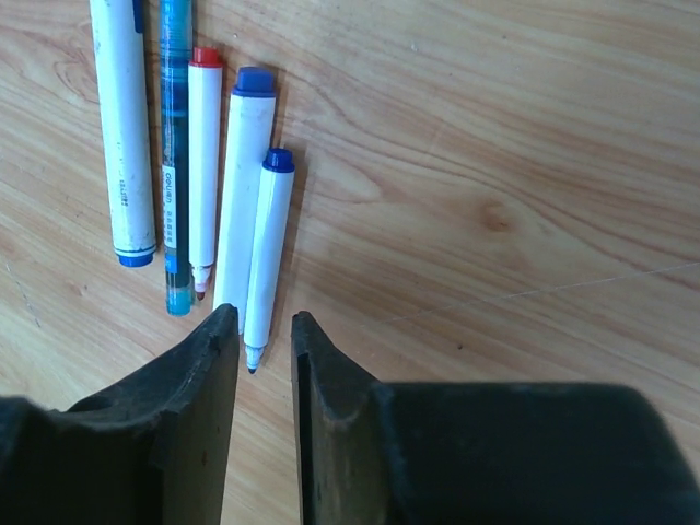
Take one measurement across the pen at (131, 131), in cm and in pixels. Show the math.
Actual size ~ 1.5 cm
Edge pixels: (102, 134), (148, 130)
Apparent size = sqrt((148 - 102)**2 + (134 - 130)**2) = 46 px
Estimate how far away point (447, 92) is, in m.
0.12
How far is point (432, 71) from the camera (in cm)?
11.7
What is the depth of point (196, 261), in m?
0.17
